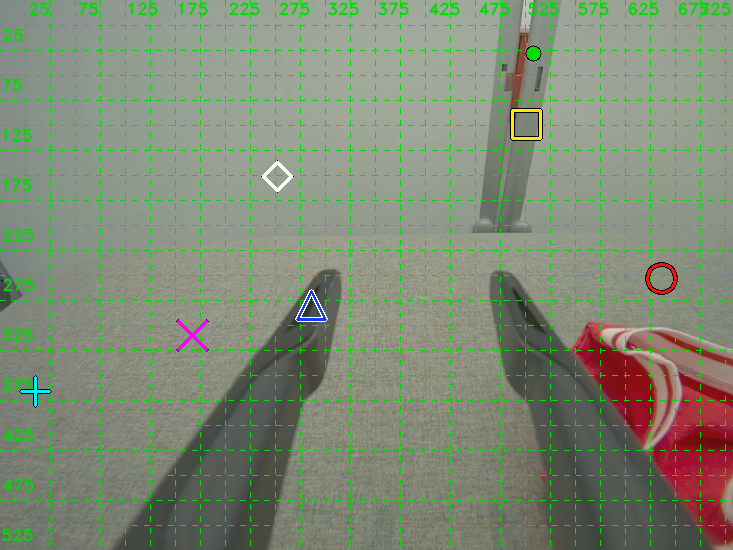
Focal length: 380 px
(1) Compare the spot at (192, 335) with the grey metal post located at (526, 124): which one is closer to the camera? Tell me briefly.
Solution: Looks like the spot at (192, 335).
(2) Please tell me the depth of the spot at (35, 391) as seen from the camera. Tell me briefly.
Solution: 0.245 metres from the camera.
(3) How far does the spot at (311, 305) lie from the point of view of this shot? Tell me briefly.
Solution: The spot at (311, 305) sits about 0.093 metres away.
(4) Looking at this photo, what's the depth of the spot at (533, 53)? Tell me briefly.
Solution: It's roughly 0.519 metres from the lens.
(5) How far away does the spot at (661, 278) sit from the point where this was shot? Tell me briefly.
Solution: Close to 0.287 metres.
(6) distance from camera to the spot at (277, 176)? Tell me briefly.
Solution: The depth is 0.666 metres.
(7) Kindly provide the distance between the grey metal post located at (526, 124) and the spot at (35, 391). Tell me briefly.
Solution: Looks like 0.655 metres.
